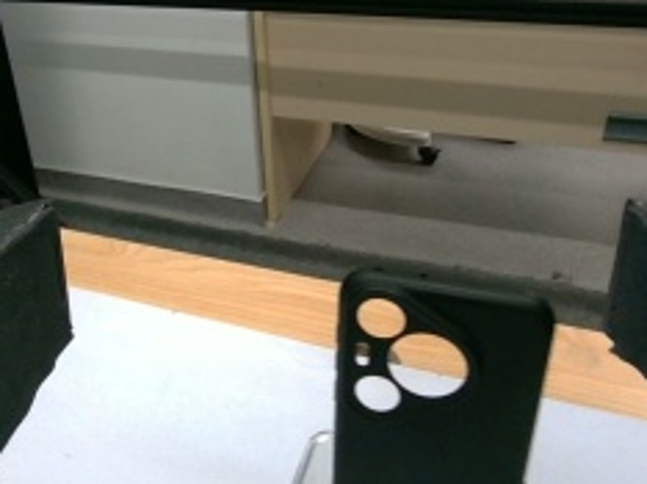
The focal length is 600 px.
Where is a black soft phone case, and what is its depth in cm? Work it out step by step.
Pixel: (432, 452)
Opposite edges: (339, 392), (538, 398)
Apparent span = sqrt((538 - 339)^2 + (398 - 392)^2) = 199 px
Actual span: about 7.3 cm
Depth = focal length * actual span / apparent span = 600 * 7.3 / 199 = 22.0 cm
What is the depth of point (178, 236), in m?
1.70
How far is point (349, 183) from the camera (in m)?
1.92
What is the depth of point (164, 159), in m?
1.72
